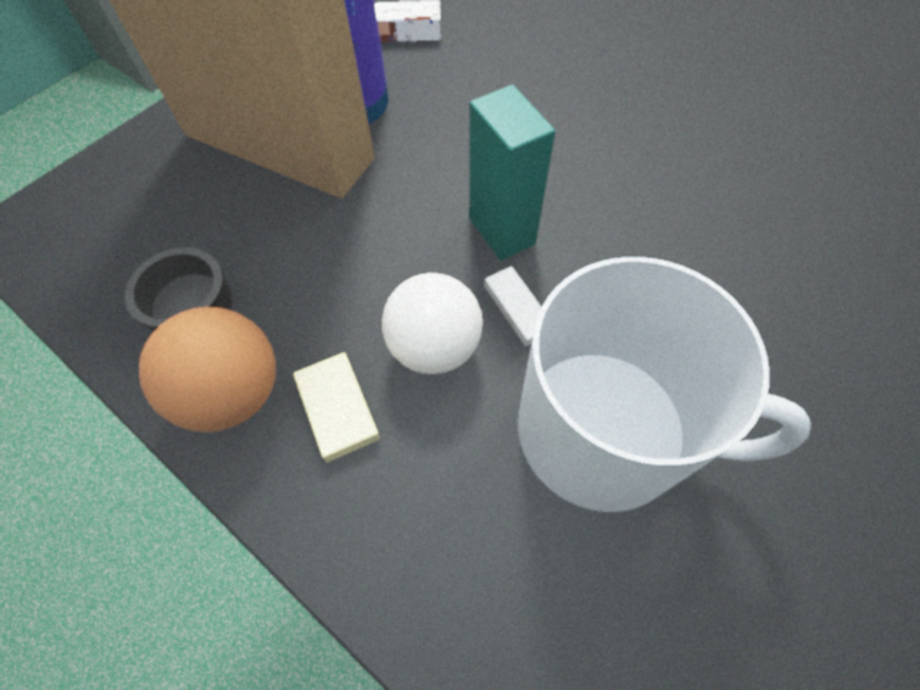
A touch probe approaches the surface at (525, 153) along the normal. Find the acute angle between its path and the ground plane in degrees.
1
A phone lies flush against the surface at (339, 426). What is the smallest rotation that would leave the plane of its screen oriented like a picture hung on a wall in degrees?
90
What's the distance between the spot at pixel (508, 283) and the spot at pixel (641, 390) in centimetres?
10
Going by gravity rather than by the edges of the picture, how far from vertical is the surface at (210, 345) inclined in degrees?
67
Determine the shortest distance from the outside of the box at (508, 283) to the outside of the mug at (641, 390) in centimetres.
2
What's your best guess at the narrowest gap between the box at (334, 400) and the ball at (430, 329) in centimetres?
3
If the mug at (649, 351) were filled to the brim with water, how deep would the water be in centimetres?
9
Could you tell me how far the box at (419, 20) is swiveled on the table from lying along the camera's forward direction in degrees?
89
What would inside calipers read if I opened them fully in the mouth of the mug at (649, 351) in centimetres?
9
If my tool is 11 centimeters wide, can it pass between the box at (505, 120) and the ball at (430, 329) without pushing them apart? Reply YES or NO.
NO.
